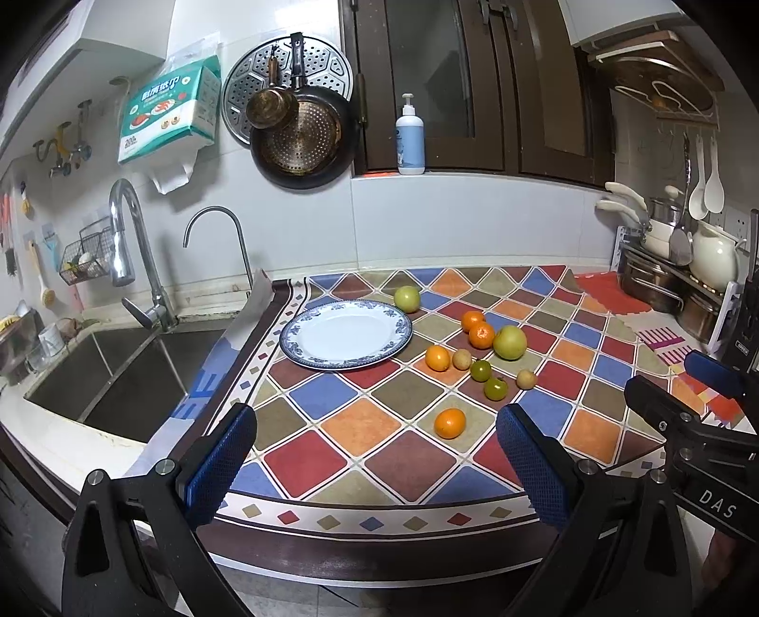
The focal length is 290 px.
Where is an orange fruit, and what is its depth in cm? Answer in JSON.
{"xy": [451, 420], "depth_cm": 28.2}
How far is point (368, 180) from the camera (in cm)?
55.6
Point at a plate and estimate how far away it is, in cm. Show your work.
Position in the image: (344, 335)
Edges: (280, 341), (412, 329)
Size in the image = sqrt((412 - 280)^2 + (341 - 329)^2) = 133 px
Actual size: about 21.6 cm
Depth = focal length * actual size / size in the image = 290 * 21.6 / 133 = 47.1 cm
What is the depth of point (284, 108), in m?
0.402
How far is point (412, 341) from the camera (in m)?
0.458
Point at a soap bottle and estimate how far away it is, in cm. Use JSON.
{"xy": [409, 127], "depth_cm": 49.9}
